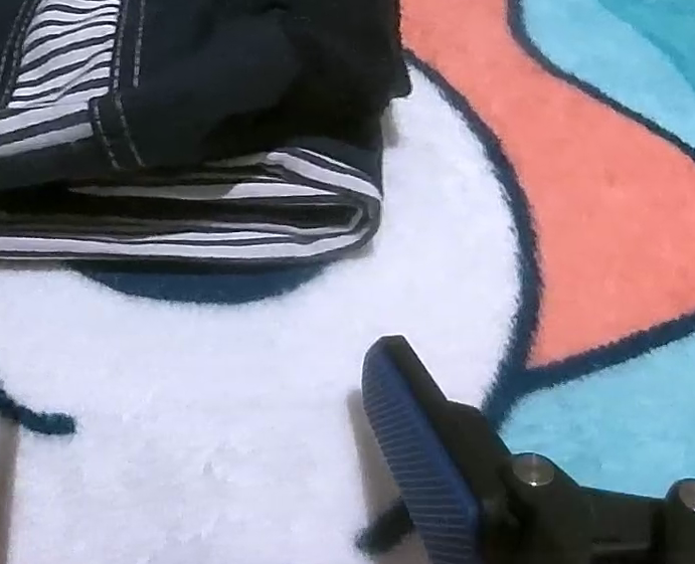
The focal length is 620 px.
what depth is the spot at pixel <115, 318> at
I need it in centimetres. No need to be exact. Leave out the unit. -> 15
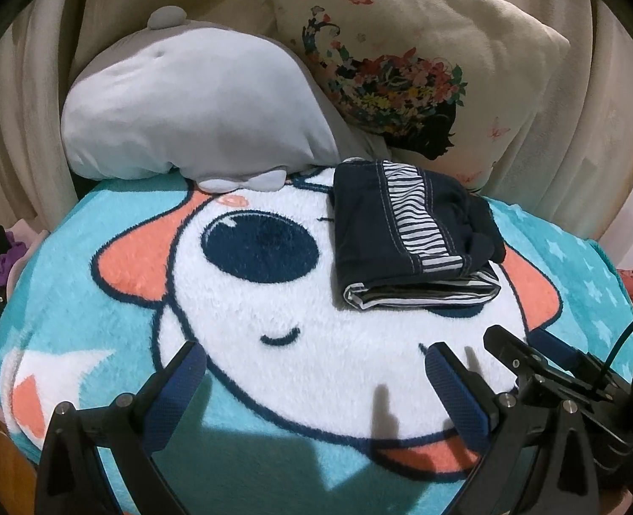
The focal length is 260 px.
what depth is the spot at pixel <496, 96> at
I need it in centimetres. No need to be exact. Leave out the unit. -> 20
